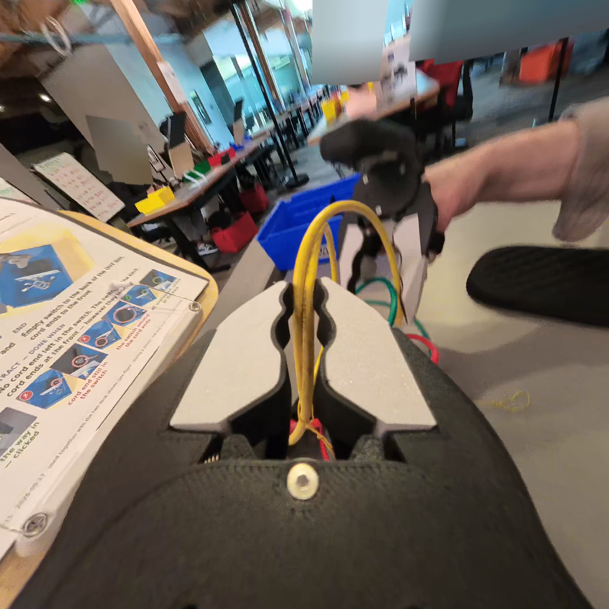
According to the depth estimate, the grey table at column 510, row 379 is 28.0 centimeters from the camera.
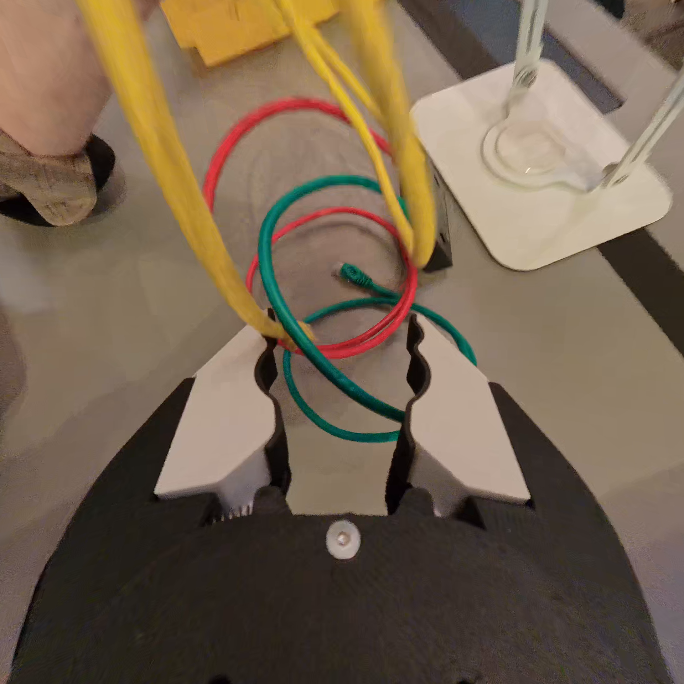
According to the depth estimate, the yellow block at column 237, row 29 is 34.0 centimeters from the camera.
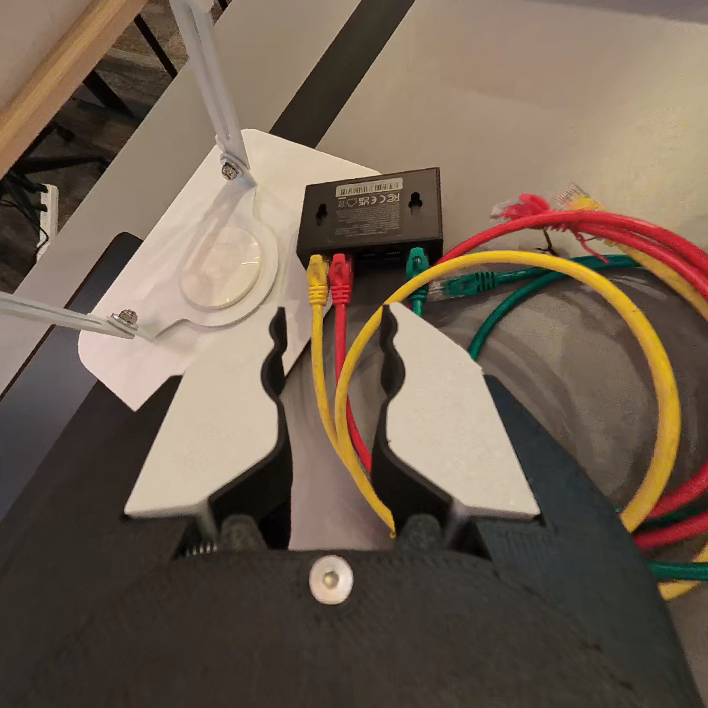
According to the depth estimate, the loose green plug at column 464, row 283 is 19.9 centimeters from the camera.
